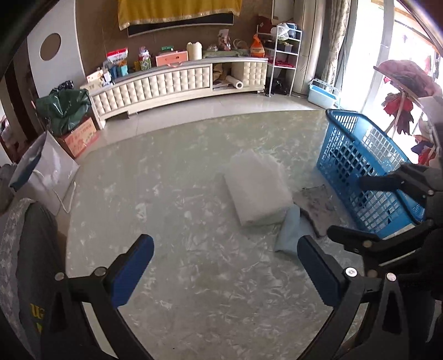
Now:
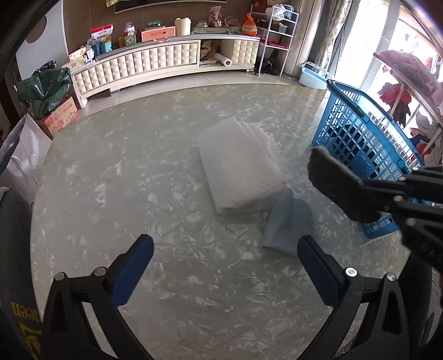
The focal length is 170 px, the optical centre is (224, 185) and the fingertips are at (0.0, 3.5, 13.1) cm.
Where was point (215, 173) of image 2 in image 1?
[238, 194]
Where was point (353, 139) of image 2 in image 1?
[348, 160]
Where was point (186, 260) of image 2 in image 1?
[217, 262]
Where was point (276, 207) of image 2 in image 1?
[286, 219]
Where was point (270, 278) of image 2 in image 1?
[282, 275]
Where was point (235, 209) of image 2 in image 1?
[255, 222]
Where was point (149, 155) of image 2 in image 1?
[181, 180]
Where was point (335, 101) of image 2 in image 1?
[333, 128]
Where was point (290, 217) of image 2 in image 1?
[298, 226]
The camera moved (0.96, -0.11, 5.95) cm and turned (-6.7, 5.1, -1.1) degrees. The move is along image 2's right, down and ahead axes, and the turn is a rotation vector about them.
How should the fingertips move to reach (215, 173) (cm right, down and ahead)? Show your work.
In image 1: (238, 194)
Lens distortion: small
Corrected for the turn = (238, 194) rotated by (6.7, -5.1, 1.1) degrees = (223, 174)
Shift in x = 223 - 215 = 8 px, too small to triangulate
Depth ~ 20.3 cm
Right of the camera = (x - centre x) * depth / focal length = (215 - 224) * 20.3 / 170 = -1.1 cm
Down from the camera = (y - centre y) * depth / focal length = (173 - 185) * 20.3 / 170 = -1.4 cm
From the fingertips = (right, down, depth) - fingertips = (-1.1, -1.4, 20.3) - (0.0, 3.5, 13.1) = (-1.1, -4.9, 7.2) cm
If I closed now, would that point be between the fingertips? no
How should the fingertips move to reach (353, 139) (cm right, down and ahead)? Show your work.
In image 1: (348, 160)
Lens distortion: too large to triangulate
Depth ~ 18.5 cm
Right of the camera ~ 18.7 cm
Down from the camera ~ -6.7 cm
From the fingertips = (right, down, depth) - fingertips = (18.7, -6.7, 18.5) - (0.0, 3.5, 13.1) = (18.7, -10.2, 5.4) cm
If I closed now, would that point be between the fingertips? no
